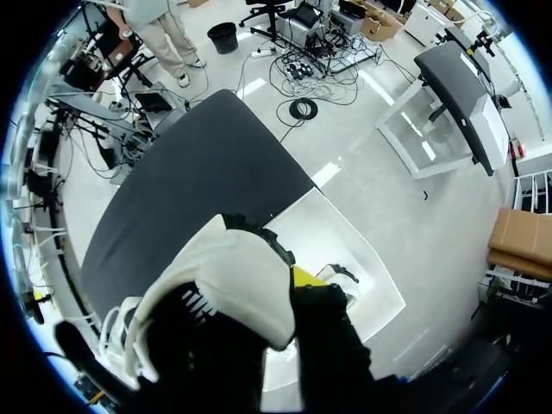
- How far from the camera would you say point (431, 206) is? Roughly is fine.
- 115 cm
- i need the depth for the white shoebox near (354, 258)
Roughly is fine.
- 39 cm
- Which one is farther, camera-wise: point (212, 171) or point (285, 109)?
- point (285, 109)
